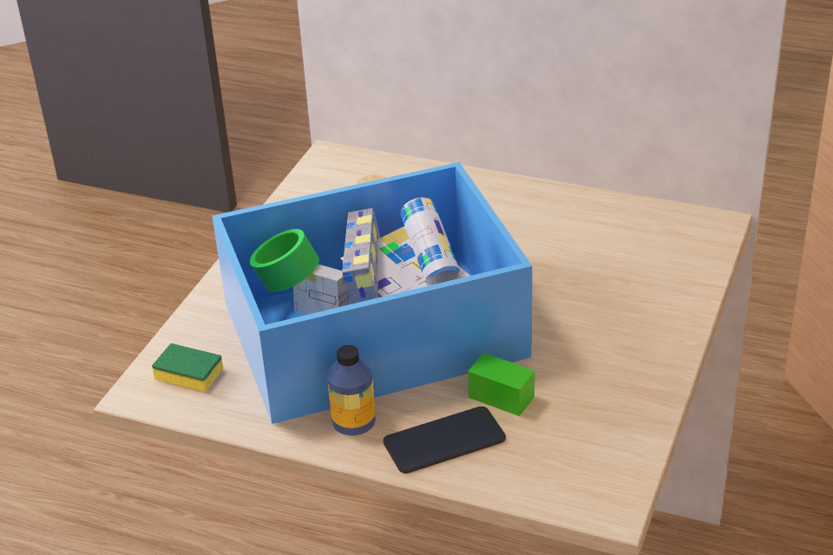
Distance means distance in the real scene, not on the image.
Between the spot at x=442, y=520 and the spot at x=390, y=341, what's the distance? approximately 3.2 ft
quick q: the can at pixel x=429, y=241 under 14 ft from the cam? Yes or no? yes
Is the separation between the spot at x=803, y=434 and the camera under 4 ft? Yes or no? no
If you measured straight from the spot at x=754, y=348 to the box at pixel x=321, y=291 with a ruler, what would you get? approximately 4.8 ft
